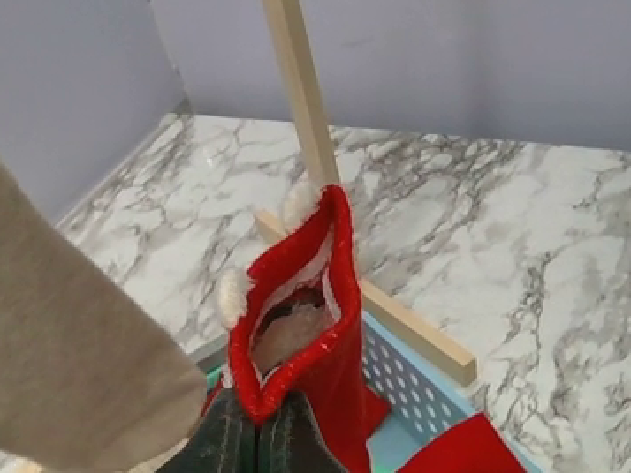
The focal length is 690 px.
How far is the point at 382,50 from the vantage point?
29.93 inches

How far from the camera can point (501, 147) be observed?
0.698m

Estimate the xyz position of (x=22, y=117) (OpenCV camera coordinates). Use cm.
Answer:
(-30.6, -12.3, 73.1)

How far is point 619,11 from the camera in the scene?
2.057 feet

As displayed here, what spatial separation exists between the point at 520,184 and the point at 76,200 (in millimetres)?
487

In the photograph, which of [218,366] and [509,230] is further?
[509,230]

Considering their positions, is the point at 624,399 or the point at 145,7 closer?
the point at 624,399

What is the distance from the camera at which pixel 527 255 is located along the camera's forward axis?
0.574 meters

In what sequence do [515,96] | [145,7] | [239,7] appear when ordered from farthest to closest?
[145,7] > [239,7] > [515,96]

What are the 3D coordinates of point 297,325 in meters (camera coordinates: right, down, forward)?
(-0.004, 0.021, 0.161)

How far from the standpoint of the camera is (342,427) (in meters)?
0.167

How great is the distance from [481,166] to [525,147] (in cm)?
4.9

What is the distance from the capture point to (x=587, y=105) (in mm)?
692

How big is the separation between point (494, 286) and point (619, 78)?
0.255 meters

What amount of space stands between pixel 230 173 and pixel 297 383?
648mm

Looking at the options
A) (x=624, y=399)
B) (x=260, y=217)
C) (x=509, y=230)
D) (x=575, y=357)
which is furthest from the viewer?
(x=260, y=217)

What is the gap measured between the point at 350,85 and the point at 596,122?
0.265 meters

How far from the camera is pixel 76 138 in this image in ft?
2.619

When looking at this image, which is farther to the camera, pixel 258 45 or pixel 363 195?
pixel 258 45

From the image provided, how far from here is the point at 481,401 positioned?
471 mm

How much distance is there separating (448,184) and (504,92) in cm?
12.8

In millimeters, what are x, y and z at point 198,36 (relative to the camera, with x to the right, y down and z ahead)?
(-142, -240, 867)

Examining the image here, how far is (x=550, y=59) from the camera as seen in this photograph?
68.0cm
